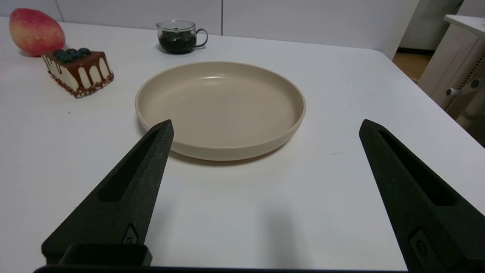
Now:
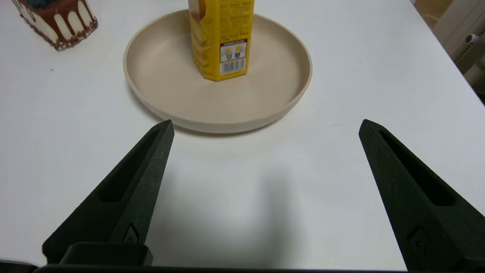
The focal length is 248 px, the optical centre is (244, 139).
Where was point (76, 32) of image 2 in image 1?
[95, 83]
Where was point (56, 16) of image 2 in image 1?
[80, 69]
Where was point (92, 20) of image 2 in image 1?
[109, 74]
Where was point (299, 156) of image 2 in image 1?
[300, 181]
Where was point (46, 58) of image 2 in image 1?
[64, 104]
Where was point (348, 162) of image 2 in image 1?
[349, 186]
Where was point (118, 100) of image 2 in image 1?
[127, 136]
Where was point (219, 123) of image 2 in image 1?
[221, 148]
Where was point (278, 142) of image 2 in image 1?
[278, 169]
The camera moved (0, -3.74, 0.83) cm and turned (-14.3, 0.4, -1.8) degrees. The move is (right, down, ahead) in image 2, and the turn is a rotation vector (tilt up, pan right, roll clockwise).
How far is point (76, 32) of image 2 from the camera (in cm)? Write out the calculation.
Match in image 1: (95, 83)
Lens distortion: small
With the camera's turn undone = (95, 83) rotated by (14.3, -0.4, 1.8) degrees = (81, 7)
Shift in y = 7 - 32 = -25 px
Pixels from centre = 7 - 139 = -132 px
Depth = (focal length × move down - pixels from centre × move ahead) / shift = (248 × (-3.74) - (-132) × 0.83) / (-25) = (-927.52 - (-109.56)) / (-25) = -817.96 / (-25) = 32.7 cm
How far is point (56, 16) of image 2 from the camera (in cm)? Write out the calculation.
Match in image 1: (80, 69)
Lens distortion: small
With the camera's turn undone = (80, 69) rotated by (14.3, -0.4, 1.8) degrees = (62, -11)
Shift in y = -11 - 16 = -27 px
Pixels from centre = -11 - 139 = -150 px
Depth = (focal length × move down - pixels from centre × move ahead) / shift = (248 × (-3.74) - (-150) × 0.83) / (-27) = (-927.52 - (-124.5)) / (-27) = -803.02 / (-27) = 29.7 cm
